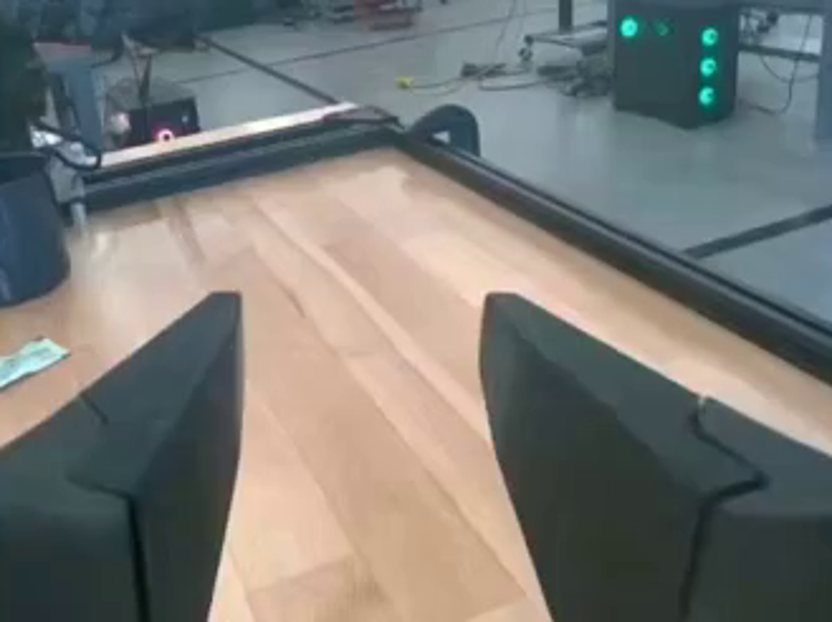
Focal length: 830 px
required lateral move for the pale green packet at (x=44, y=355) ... Left
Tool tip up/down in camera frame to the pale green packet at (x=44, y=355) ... Down
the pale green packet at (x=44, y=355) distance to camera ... 51.6 cm
